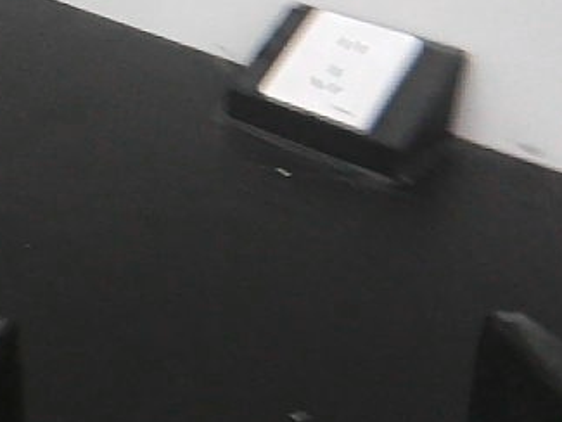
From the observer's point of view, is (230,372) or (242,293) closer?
(230,372)

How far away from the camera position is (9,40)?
71.9 centimetres

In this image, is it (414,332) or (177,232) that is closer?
(414,332)

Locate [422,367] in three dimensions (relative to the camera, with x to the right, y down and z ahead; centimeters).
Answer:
(6.9, 7.7, 42.4)

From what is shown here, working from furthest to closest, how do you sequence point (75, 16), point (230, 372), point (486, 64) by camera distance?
1. point (75, 16)
2. point (486, 64)
3. point (230, 372)

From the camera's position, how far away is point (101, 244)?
48.6 cm

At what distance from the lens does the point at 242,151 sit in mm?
591

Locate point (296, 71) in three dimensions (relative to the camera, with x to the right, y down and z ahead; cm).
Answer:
(1.1, -10.1, 60.7)

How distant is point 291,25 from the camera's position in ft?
2.087

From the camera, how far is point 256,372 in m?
0.411

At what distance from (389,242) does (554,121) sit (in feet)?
0.546

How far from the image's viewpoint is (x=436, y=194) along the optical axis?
0.560 metres

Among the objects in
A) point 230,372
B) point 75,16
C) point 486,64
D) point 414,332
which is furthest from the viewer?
point 75,16

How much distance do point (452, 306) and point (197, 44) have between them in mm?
378

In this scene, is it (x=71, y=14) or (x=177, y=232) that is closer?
(x=177, y=232)

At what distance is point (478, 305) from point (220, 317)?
0.461ft

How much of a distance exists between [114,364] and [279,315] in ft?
0.295

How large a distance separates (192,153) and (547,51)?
9.78 inches

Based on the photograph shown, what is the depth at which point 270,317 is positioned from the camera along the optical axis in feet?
1.464

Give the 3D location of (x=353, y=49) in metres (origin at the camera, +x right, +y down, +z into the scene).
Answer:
(0.052, -0.116, 0.604)

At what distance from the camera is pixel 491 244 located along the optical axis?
0.516 meters

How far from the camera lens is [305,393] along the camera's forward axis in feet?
1.323

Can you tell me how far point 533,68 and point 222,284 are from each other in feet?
0.890
